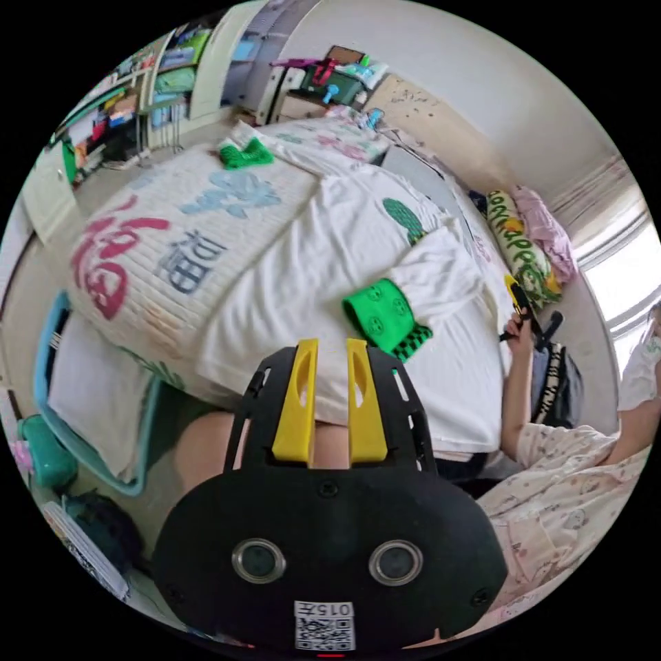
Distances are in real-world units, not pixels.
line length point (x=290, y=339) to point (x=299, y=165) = 547 mm
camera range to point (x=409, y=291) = 395 mm
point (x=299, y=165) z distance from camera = 440 mm
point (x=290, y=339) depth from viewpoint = 270 mm
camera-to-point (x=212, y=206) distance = 298 mm
